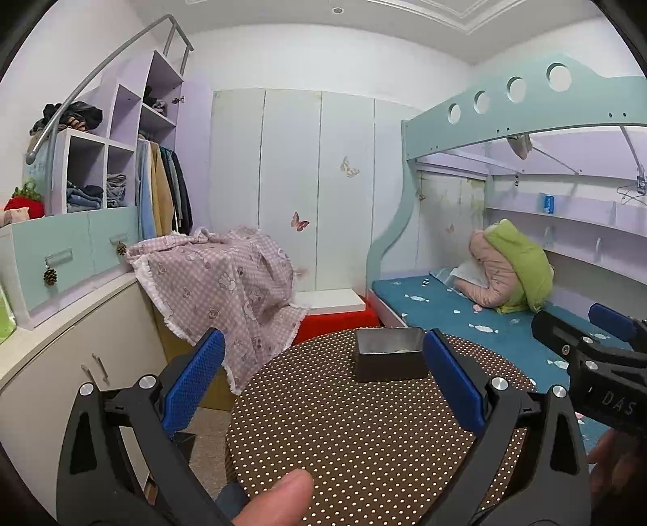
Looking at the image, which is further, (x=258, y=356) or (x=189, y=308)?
(x=258, y=356)

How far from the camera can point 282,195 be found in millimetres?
1602

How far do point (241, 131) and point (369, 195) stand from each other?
1002 millimetres

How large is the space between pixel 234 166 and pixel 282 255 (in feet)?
2.290

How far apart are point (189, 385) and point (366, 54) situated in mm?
2202

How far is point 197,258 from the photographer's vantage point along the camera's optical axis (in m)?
0.883

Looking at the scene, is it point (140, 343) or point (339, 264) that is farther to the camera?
point (339, 264)

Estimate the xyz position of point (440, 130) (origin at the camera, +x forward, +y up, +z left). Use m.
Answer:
(1.175, 0.746, -0.671)

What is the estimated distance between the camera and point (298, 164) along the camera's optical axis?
1.571m

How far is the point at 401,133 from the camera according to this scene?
1626 millimetres

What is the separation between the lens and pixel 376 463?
9.52 inches

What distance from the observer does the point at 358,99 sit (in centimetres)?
152.1

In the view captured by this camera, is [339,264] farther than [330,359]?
Yes

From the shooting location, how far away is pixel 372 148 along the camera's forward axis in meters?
1.622

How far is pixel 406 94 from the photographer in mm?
1565

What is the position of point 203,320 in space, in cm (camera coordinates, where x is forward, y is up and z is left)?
(90.8, -24.5, 49.2)

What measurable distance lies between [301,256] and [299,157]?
0.681 m
